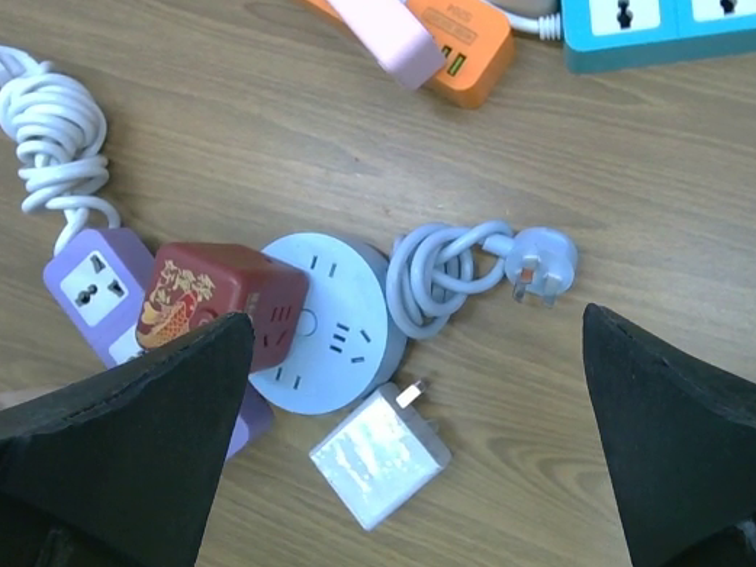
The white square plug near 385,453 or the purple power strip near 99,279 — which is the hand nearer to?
the white square plug
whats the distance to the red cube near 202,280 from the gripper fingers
~15.6 cm
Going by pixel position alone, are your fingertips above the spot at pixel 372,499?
yes
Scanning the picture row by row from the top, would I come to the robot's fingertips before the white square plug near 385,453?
yes
